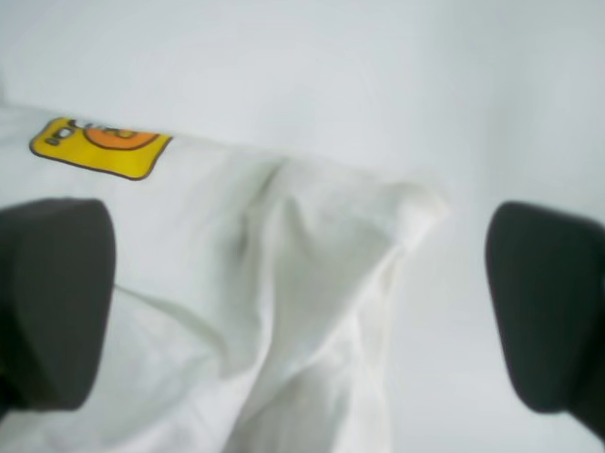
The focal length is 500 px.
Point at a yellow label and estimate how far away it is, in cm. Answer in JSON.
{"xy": [101, 147], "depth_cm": 29.9}
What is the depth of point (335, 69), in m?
0.307
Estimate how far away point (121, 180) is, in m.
0.294
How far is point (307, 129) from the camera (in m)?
0.300
